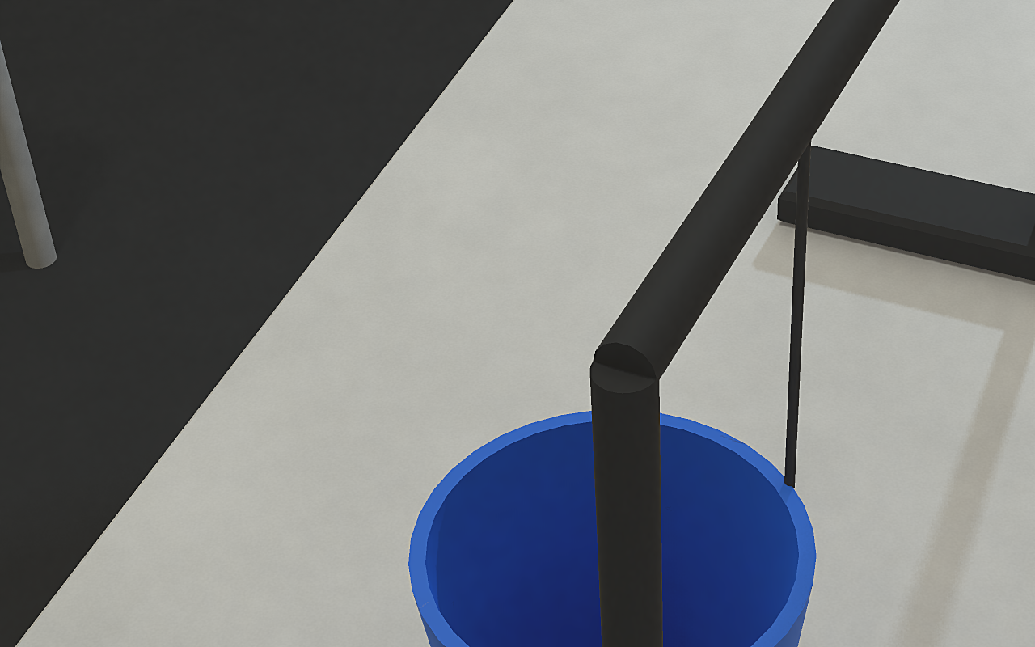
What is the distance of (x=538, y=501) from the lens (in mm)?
377

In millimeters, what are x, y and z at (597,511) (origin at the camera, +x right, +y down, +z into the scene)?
(11, 26, 269)

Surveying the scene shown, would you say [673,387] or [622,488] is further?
[673,387]

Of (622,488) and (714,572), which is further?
(714,572)

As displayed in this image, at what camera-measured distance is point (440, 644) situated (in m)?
0.332

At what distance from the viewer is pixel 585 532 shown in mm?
384

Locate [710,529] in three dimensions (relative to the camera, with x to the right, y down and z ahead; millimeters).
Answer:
(37, 39, 375)

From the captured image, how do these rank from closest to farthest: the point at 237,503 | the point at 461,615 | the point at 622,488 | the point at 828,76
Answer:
the point at 622,488 < the point at 828,76 < the point at 461,615 < the point at 237,503

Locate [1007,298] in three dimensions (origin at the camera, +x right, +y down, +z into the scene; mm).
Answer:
(144, -7, 575)

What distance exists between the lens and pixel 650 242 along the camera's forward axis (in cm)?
60.5

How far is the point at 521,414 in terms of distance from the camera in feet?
1.799

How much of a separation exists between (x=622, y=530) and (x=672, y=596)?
0.127 meters

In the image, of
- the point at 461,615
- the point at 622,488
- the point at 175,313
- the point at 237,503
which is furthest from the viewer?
the point at 175,313

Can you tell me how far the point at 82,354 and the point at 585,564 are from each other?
135.5cm

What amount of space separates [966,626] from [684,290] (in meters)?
0.250

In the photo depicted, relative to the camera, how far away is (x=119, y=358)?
1.680 m

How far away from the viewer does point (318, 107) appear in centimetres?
196.2

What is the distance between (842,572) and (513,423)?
0.103 metres

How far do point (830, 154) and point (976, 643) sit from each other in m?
0.191

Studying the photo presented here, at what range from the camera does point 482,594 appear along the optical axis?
37.5 centimetres

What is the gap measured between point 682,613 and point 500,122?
0.300 m

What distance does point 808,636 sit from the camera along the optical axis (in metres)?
0.481
